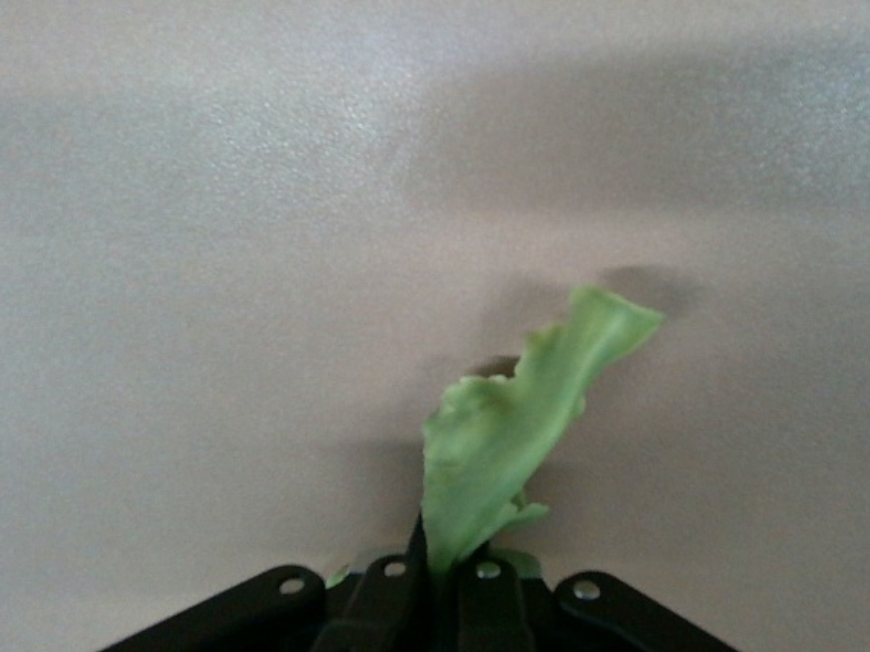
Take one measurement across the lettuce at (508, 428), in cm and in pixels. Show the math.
Actual size ≈ 7.0 cm
Edge pixels: (427, 560), (595, 288)
Size in pixels = √((595 - 427)² + (560 - 288)²) = 320 px
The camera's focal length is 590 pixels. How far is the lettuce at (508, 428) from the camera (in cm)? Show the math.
Distance from the camera = focal length · actual size / size in pixels = 590 · 7.0 / 320 = 12.9 cm
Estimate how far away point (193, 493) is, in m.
0.164
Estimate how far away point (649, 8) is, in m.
0.118
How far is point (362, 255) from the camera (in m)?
0.139
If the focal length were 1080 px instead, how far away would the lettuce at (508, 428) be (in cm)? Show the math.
Distance from the camera = focal length · actual size / size in pixels = 1080 · 7.0 / 320 = 23.6 cm
